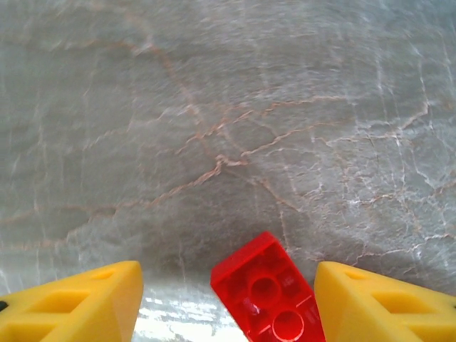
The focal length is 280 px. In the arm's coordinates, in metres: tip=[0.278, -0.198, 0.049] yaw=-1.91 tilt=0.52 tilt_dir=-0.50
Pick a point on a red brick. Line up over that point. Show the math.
Red brick: pixel (267, 296)
Where the gripper would land: (223, 257)
Offset right in the image: about 0.016 m
Offset up in the image: about -0.013 m
Image right, in the arm's axes = (cos(yaw), sin(yaw)) = (cos(-1.91), sin(-1.91)) = (-0.333, -0.943)
Image up, in the arm's axes = (-sin(yaw), cos(yaw)) = (0.943, -0.333)
Move = offset right * image right + offset up * image up = 0.016 * (-0.333, -0.943) + (-0.013) * (0.943, -0.333) = (-0.018, -0.011) m
Goal = tip + move = (0.278, -0.198) + (-0.018, -0.011) = (0.260, -0.209) m
Distance to move = sqrt((-0.018)^2 + (-0.011)^2) = 0.021 m
Lined up already (within 0.02 m)? 0.021 >= 0.02, so no
